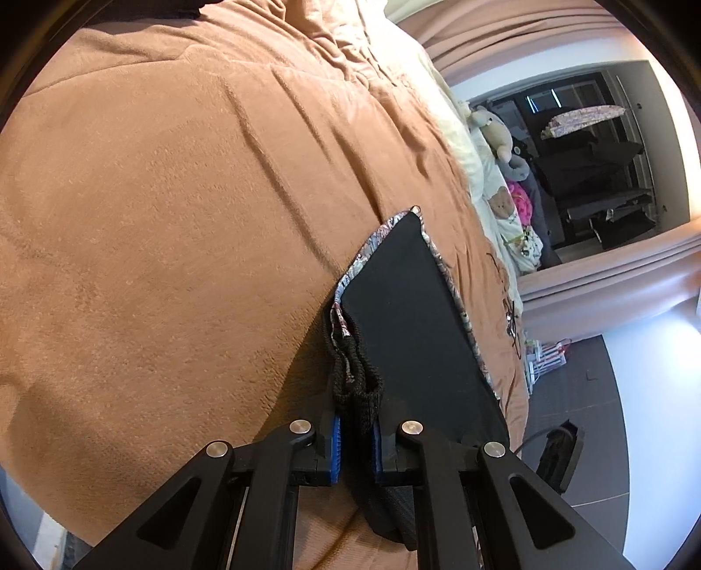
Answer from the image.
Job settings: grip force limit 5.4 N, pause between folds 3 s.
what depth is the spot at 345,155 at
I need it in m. 0.261 m.
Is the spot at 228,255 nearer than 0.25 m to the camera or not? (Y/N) Y.
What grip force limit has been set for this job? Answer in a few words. 5.4 N
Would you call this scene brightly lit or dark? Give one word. Bright
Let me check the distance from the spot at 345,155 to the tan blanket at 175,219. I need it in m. 0.209 m.
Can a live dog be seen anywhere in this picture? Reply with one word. No
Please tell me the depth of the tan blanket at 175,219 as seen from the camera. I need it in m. 0.108 m.
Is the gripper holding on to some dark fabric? Yes, dark fabric is pinched between the gripper's jaws.
